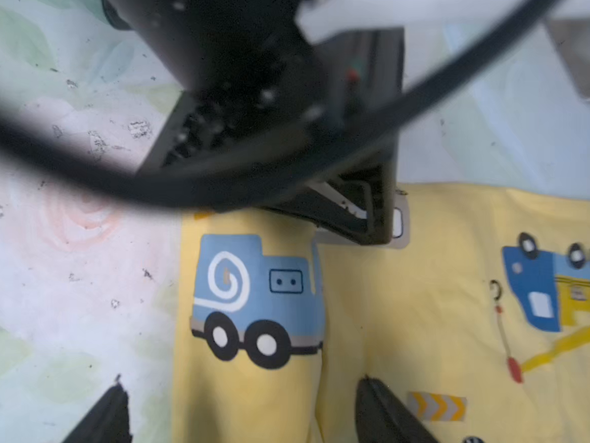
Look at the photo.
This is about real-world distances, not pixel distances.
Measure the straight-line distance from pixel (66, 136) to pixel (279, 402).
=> Straight line: 16.1cm.
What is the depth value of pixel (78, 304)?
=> It's roughly 15.3cm from the lens.
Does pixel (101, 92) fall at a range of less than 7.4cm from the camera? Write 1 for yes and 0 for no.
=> 0
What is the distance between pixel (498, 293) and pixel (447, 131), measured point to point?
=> It's about 11.2cm.
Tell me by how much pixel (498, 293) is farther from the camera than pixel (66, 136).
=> Close to 9.4cm.
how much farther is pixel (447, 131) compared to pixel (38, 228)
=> That's about 12.9cm.
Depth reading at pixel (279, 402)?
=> Pixel (279, 402) sits about 14.6cm away.
